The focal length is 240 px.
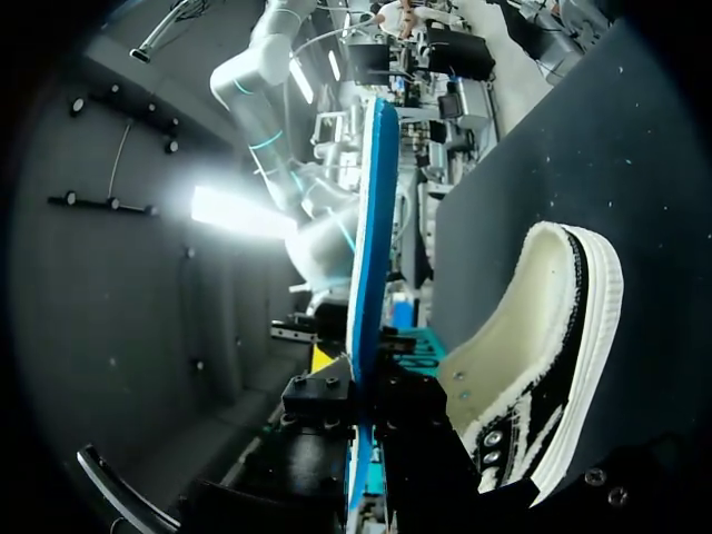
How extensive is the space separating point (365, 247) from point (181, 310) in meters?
2.882

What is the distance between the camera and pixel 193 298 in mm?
2231

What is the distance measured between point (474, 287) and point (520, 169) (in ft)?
0.707

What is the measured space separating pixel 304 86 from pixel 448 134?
11.043 feet

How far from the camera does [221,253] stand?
267.2cm

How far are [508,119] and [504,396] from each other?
186.2cm

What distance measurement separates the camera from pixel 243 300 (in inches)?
124.82

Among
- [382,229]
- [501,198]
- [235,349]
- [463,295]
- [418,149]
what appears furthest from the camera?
[418,149]

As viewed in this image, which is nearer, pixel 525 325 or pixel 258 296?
pixel 525 325

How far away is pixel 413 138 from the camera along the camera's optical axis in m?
3.368

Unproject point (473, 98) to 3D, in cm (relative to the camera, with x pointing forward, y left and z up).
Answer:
(131.4, -86.8, 137.6)

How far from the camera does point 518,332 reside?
138mm

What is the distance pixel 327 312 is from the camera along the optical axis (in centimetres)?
22.5

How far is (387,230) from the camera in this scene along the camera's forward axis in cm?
7.8

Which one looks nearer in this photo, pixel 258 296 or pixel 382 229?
pixel 382 229

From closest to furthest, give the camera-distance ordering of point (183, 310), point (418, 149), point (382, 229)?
point (382, 229) < point (183, 310) < point (418, 149)

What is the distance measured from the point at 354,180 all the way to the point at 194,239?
193.1 centimetres

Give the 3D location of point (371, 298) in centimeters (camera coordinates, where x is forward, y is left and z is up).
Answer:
(8.1, -0.3, -0.9)

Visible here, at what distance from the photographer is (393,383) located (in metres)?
0.083

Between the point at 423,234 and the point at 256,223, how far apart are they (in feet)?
6.203

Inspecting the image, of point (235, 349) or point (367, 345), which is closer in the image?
point (367, 345)

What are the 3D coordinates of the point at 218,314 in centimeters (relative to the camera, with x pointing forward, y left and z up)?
(266.3, 190.8, -53.9)

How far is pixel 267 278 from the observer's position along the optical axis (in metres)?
3.790
